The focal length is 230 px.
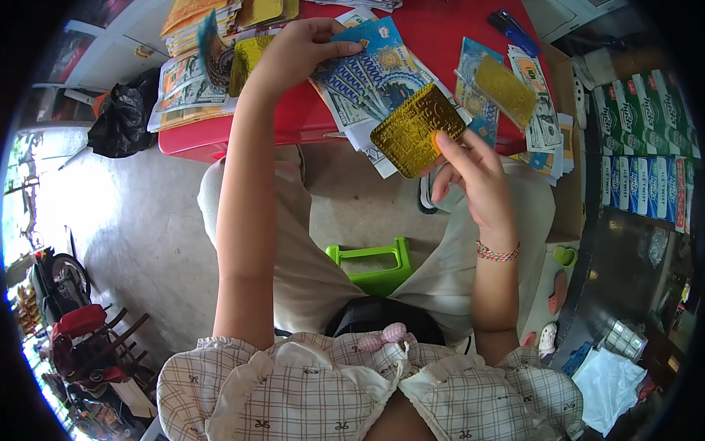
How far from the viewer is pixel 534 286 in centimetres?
80.2

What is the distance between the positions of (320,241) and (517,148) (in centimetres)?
65.6

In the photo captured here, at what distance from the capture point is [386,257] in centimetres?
77.8

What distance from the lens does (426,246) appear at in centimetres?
77.1

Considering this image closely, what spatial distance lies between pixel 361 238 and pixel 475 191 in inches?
23.52

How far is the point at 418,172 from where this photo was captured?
0.24 meters

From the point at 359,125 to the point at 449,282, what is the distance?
29.0 centimetres

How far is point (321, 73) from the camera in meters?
0.22

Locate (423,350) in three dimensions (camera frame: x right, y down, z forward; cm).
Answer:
(7.9, 14.6, 22.0)

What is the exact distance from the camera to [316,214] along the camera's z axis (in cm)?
77.4

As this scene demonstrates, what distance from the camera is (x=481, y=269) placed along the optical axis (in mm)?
278

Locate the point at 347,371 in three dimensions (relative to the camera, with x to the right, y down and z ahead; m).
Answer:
(-0.005, 0.136, 0.175)

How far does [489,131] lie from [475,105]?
0.04m

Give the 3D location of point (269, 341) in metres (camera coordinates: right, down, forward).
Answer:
(-0.092, 0.133, 0.218)

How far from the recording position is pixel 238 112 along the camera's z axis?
0.596 feet

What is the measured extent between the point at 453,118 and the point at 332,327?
0.35 metres

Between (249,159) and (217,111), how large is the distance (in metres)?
0.11

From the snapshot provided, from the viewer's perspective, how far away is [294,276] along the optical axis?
32.3cm
